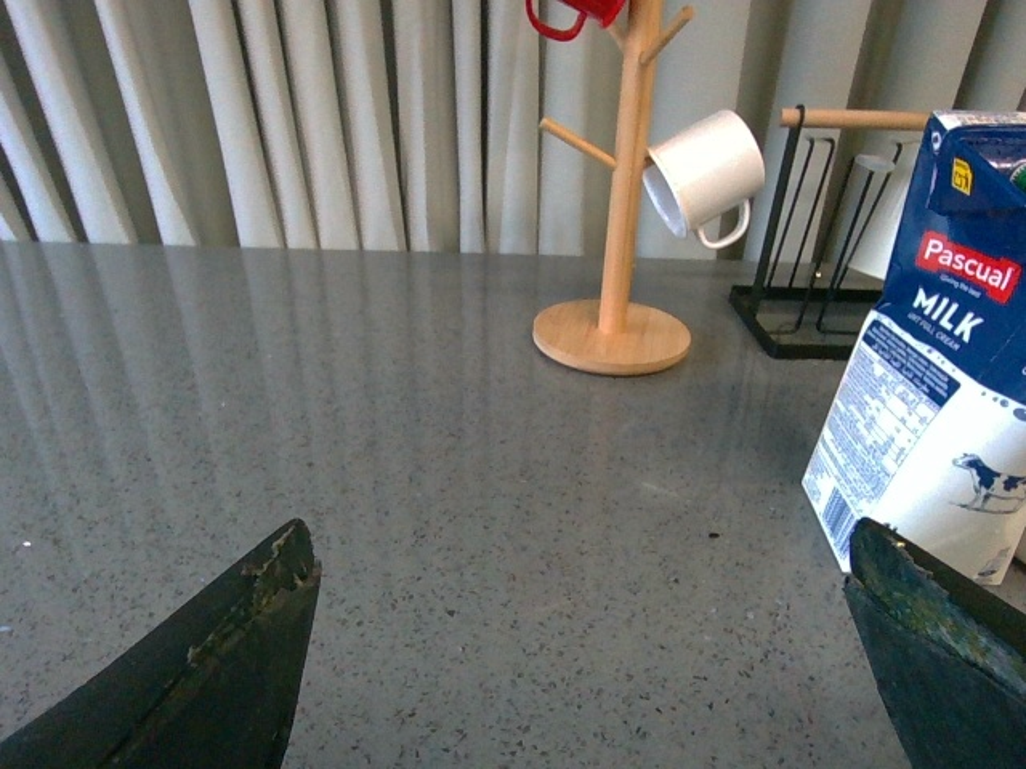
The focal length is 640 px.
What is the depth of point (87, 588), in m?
0.283
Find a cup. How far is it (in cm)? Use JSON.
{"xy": [707, 172], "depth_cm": 44.1}
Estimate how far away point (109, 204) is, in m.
0.711
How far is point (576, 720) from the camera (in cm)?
23.6
